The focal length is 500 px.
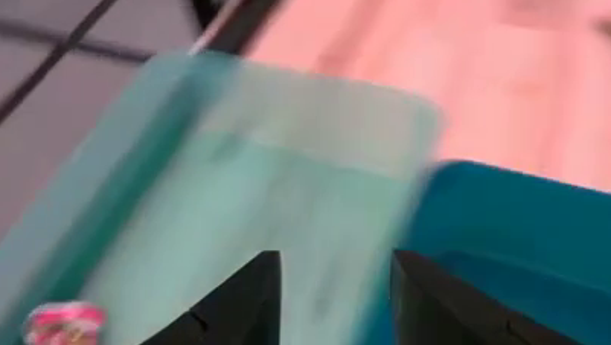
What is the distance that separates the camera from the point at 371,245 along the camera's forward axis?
287 mm

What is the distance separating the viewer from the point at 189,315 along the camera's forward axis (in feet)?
0.239

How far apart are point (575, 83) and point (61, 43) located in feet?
6.641

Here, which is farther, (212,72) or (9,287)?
(212,72)

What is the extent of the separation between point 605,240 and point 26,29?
2309 mm

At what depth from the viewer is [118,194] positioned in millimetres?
310

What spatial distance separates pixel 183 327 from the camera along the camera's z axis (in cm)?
6.9

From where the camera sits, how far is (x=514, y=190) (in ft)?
0.763

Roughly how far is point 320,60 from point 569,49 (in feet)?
0.591

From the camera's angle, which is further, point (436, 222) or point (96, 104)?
point (96, 104)

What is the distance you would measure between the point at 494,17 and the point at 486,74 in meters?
0.064

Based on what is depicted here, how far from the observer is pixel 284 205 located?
0.312 m

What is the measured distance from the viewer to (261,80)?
0.306m

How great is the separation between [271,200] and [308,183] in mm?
26

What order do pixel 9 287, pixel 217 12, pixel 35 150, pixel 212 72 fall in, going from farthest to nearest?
1. pixel 35 150
2. pixel 217 12
3. pixel 212 72
4. pixel 9 287

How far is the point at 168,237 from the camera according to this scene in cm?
30.9

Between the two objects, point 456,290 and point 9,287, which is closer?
point 456,290

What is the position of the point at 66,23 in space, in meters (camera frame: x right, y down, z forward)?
(-0.984, -0.609, 2.014)

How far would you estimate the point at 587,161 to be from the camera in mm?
302

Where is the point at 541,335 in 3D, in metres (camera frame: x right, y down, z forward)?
(0.032, 0.022, 0.067)

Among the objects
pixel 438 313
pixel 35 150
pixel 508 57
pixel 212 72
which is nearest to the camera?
pixel 438 313

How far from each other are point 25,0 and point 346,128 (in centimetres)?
236.4

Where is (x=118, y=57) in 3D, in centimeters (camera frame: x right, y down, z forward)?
(-70.1, -42.9, 183.7)
